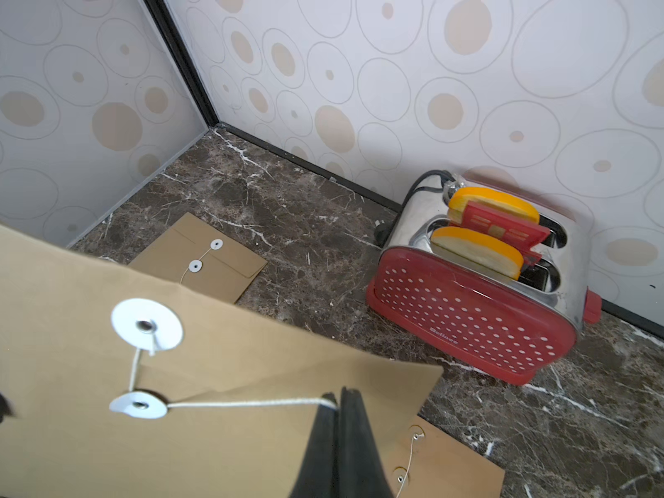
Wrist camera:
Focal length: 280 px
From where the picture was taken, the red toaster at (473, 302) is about 12.7 inches away.
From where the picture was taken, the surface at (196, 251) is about 23.6 inches away.
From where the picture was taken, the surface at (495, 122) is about 16.0 inches away.
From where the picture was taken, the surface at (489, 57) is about 13.9 inches away.
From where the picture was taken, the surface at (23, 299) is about 4.1 inches away.
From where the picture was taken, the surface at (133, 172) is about 29.3 inches away.
